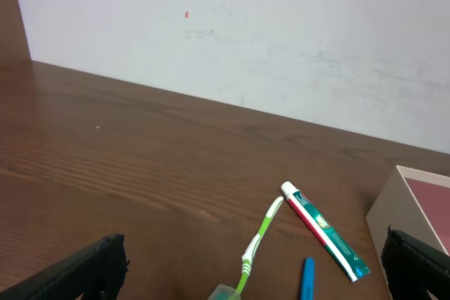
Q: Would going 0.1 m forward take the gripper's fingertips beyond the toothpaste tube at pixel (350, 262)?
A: no
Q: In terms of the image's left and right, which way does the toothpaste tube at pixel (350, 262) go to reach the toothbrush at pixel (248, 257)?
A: left
